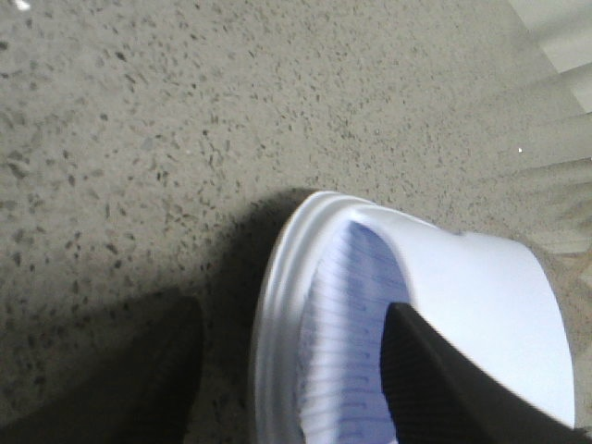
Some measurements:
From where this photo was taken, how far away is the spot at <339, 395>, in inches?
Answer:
5.1 in
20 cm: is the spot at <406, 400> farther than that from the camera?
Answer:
no
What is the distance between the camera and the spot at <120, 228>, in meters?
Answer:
0.119 m
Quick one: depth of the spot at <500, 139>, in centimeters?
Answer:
35.4 cm
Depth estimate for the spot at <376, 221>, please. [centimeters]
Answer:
15.3 cm
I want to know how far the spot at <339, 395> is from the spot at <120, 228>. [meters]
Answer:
0.076 m
